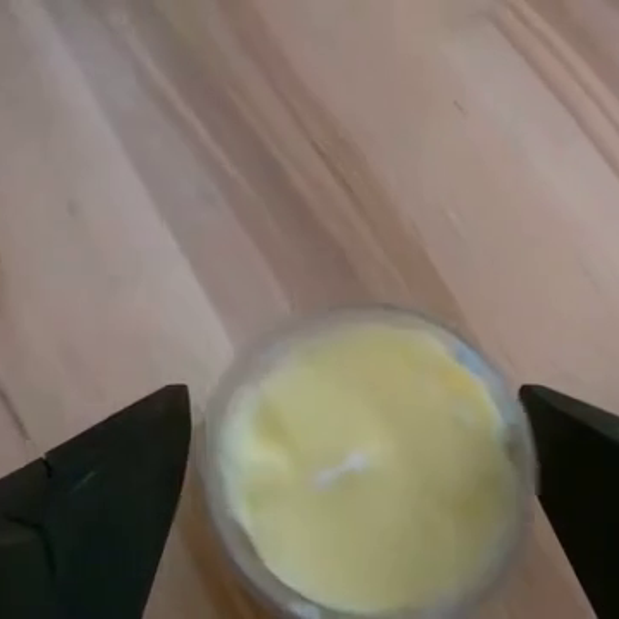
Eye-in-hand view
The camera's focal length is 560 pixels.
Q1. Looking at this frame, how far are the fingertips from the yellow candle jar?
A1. 15 mm

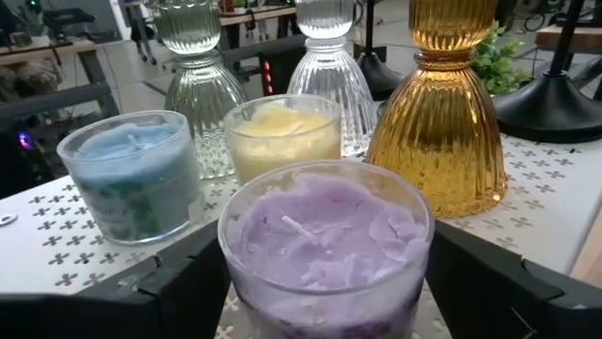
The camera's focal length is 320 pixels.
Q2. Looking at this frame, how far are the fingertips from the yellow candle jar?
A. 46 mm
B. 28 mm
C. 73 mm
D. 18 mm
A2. A.

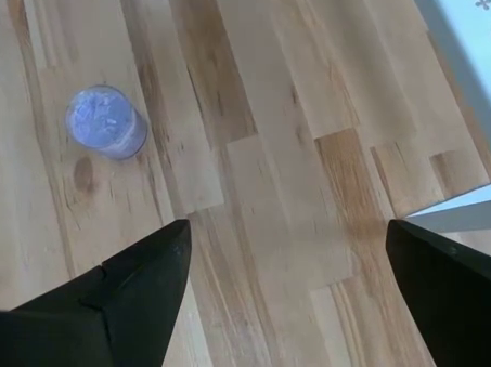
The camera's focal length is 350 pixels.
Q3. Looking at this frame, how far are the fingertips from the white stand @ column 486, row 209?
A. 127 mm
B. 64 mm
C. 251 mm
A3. A.

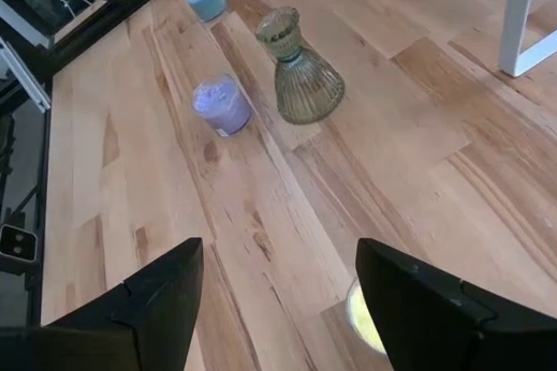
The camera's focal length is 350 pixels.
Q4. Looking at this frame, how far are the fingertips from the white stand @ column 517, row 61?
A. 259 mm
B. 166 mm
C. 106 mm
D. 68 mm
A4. A.

